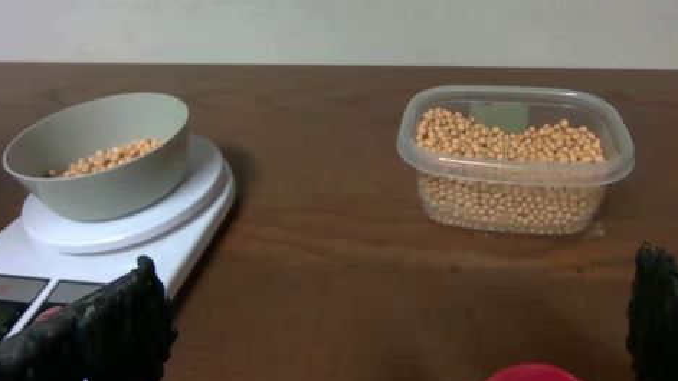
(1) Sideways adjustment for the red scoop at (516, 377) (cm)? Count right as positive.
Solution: 5.8
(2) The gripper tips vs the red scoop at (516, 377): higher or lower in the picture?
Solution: higher
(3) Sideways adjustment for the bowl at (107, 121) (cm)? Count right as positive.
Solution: -23.0
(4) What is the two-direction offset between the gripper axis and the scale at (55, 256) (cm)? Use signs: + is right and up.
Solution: [-22.8, -13.3]
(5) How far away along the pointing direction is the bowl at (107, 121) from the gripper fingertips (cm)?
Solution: 27.4
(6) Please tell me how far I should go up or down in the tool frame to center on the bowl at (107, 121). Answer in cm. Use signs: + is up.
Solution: -7.2
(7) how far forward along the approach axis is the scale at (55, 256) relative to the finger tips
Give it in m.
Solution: 0.180
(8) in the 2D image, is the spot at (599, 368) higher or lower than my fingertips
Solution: lower
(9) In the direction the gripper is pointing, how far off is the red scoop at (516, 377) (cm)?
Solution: 7.7
